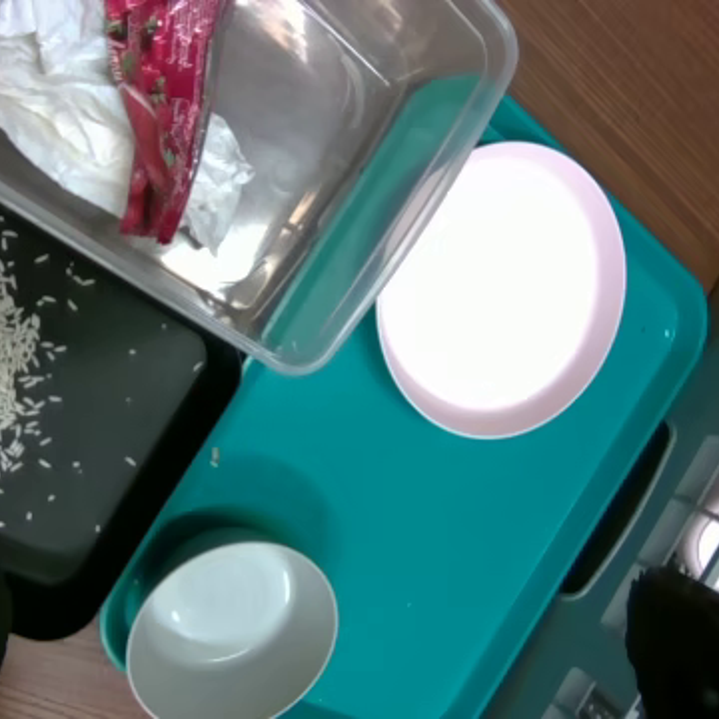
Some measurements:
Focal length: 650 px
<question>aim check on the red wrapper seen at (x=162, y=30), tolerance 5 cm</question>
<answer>no</answer>
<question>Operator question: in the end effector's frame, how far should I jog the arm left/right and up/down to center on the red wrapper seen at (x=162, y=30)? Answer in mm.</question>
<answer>70 mm left, 78 mm up</answer>
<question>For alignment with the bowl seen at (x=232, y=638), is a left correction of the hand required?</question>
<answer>yes</answer>
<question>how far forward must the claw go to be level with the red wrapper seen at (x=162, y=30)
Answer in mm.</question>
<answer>248 mm</answer>
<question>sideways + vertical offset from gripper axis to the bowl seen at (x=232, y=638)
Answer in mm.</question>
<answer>57 mm left, 267 mm down</answer>
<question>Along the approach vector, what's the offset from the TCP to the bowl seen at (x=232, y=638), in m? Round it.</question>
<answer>0.22 m</answer>
